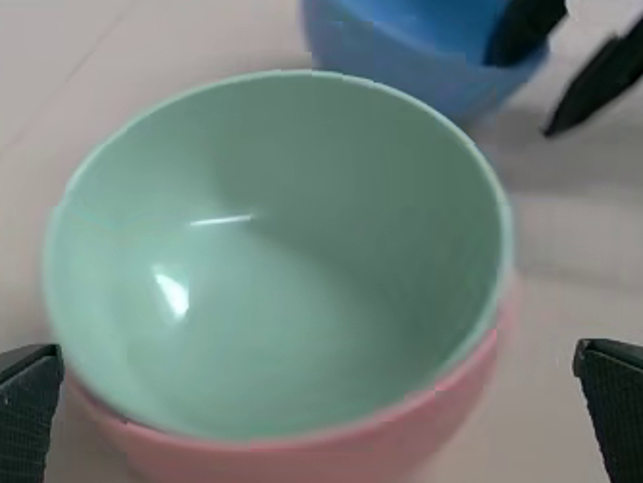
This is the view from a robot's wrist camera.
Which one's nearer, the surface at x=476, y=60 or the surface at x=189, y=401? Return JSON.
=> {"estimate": "surface at x=189, y=401"}
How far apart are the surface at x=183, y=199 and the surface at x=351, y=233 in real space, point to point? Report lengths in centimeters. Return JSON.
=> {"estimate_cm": 5.8}
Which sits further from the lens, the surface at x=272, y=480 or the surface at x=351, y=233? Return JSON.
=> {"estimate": "surface at x=351, y=233"}
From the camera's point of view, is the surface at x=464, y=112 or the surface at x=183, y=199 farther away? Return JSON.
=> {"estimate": "surface at x=464, y=112"}
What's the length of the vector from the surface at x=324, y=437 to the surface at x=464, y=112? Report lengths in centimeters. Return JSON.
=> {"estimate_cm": 23.6}
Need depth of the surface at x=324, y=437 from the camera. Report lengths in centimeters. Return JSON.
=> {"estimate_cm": 16.0}
